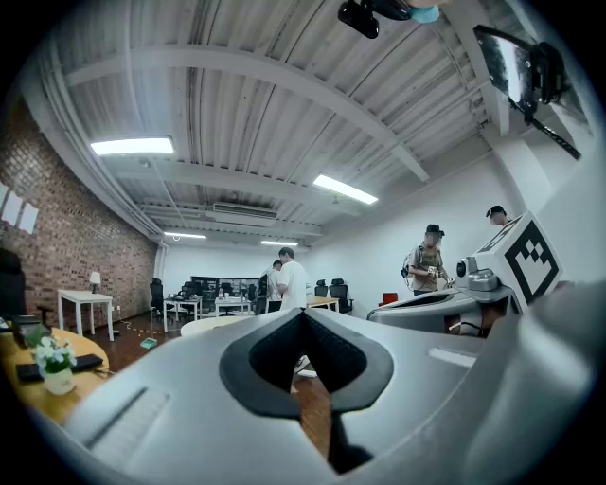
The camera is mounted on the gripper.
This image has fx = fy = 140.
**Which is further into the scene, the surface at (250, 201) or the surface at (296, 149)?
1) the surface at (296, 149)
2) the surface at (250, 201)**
2

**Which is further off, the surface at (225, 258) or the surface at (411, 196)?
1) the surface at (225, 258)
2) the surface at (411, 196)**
1

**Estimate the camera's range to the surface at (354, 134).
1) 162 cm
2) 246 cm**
1

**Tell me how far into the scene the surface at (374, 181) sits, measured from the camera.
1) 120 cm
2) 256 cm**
2

